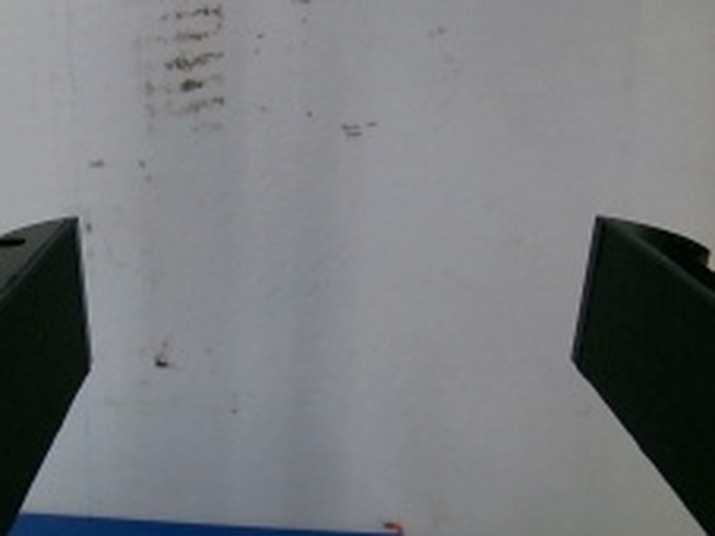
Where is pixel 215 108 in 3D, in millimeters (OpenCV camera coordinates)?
(-69, -77, 324)

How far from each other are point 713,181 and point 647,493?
143mm

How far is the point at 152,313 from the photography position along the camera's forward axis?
1.089ft

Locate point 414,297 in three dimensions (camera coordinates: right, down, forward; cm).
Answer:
(2.5, 1.4, 32.7)

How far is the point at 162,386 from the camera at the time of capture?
1.097 ft

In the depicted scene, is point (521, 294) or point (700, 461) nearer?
point (700, 461)

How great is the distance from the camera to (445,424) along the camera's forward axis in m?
0.33

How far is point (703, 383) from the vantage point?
0.09 metres

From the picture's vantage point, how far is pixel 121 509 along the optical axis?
34.0cm

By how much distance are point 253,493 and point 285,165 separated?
0.16 meters

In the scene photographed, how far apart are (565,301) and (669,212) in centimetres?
5.9

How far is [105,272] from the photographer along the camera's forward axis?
0.33 meters

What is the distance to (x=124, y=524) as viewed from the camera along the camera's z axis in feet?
1.09

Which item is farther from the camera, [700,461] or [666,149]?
[666,149]

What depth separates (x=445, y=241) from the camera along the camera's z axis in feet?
1.06

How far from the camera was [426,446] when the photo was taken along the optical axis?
13.07 inches

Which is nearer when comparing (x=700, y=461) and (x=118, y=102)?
(x=700, y=461)

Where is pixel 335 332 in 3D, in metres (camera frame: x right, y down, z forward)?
(-0.012, 0.031, 0.329)

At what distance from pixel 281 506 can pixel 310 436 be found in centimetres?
3.8

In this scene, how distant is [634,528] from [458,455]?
85 millimetres

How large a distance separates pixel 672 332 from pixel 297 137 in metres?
0.25
